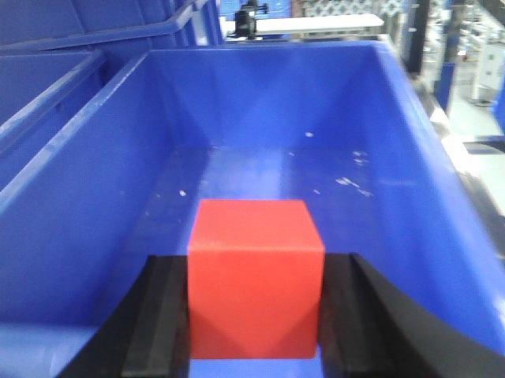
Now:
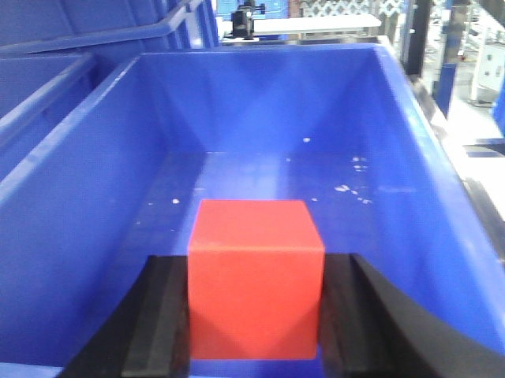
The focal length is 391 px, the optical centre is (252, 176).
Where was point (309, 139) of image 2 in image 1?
[312, 134]
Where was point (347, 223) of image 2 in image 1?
[348, 215]
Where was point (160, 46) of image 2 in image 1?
[167, 44]
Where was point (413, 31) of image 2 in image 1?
[413, 29]
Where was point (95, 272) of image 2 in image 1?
[107, 260]
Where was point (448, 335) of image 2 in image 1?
on the gripper
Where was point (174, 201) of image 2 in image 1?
[181, 193]
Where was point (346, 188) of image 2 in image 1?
[348, 181]
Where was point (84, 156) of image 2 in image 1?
[96, 148]
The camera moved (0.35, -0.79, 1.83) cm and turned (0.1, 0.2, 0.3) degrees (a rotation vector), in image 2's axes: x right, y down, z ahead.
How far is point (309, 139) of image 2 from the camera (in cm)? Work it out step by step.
In image 1: (312, 134)
Lens distortion: small
Corrected for the turn = (312, 134) rotated by (-0.1, -0.2, -0.3) degrees = (310, 134)
Shift in y = 134 - 139 = -5 px, too small to triangulate
Depth ≈ 61.4 cm
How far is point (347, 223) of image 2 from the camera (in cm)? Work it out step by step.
In image 1: (348, 215)
Lens distortion: small
Corrected for the turn = (348, 215) rotated by (-0.1, -0.2, -0.3) degrees = (347, 215)
Shift in y = 215 - 223 = -8 px, too small to triangulate
Depth ≈ 49.5 cm
